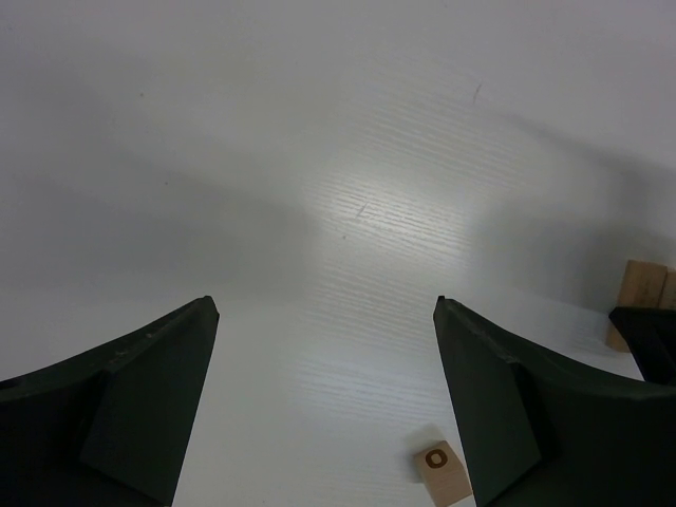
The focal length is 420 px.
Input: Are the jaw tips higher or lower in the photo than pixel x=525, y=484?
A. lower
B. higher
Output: B
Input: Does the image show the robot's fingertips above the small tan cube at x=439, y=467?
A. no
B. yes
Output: B
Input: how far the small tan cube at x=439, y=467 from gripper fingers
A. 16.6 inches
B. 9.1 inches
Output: B
